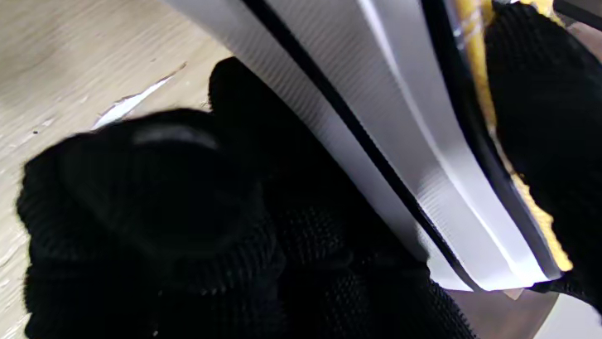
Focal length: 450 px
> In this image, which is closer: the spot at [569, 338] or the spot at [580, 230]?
From the camera's viewpoint, the closer of the spot at [569, 338] and the spot at [580, 230] is the spot at [580, 230].
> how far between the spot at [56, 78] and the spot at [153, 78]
As the crow flies, the spot at [56, 78] to the spot at [153, 78] is 37 millimetres.
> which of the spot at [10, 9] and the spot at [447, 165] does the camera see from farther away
Of the two, the spot at [10, 9] and the spot at [447, 165], the farther is the spot at [10, 9].
